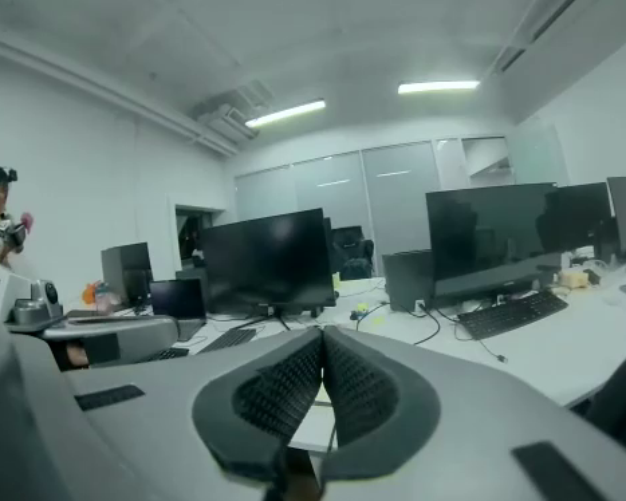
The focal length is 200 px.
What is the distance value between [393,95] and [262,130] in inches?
103.34

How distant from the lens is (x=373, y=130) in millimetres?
3143

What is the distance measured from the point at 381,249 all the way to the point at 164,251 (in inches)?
130.72

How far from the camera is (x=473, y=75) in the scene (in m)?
2.437

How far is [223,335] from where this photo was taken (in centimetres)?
79.9

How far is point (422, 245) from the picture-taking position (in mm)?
3184

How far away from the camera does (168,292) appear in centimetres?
98.5

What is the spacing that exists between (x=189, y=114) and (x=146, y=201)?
5.909 feet

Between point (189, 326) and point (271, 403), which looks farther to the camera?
point (189, 326)

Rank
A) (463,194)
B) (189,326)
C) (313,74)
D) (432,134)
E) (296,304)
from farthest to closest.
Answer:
(432,134)
(313,74)
(189,326)
(296,304)
(463,194)

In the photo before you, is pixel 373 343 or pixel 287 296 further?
pixel 287 296

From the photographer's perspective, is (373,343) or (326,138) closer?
(373,343)

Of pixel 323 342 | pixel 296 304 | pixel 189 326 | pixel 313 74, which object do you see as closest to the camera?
pixel 323 342

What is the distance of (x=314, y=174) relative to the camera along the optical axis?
3438mm

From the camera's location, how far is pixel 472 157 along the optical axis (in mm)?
2884

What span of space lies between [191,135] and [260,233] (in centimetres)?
315.5

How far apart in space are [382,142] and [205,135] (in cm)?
306.9

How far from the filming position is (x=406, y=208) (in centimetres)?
318.8

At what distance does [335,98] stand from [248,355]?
4.245m

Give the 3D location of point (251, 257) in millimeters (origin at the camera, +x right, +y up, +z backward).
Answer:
(-265, -34, -862)

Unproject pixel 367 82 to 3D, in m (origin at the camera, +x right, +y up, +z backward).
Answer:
(1.034, 3.110, -2.982)

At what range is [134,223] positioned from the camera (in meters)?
2.079

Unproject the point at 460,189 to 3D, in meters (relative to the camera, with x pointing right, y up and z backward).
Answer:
(0.521, 0.204, -0.603)
